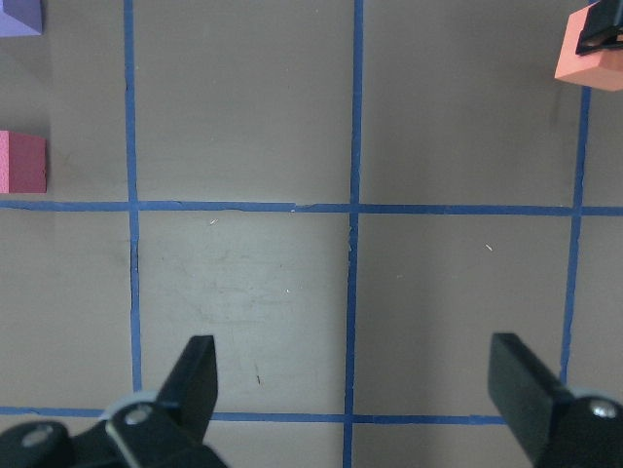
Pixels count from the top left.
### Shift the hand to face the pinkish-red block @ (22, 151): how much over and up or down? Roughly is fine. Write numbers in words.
twelve inches to the left, then two inches up

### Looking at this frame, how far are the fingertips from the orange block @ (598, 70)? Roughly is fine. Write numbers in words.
fourteen inches

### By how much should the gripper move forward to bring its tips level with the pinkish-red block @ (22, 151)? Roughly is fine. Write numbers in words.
twelve inches

